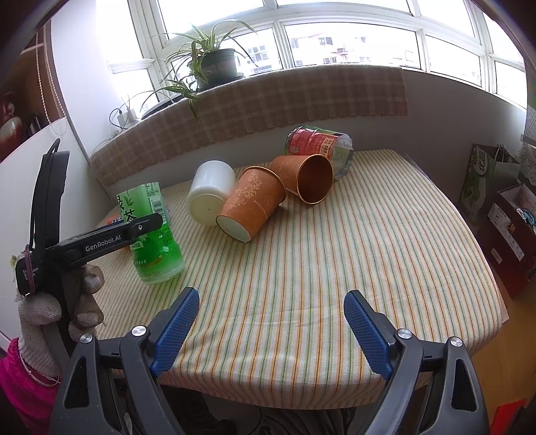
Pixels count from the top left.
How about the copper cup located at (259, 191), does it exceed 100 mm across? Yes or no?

no

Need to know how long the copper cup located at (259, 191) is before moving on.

101 mm

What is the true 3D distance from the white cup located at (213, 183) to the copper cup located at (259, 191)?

75 mm

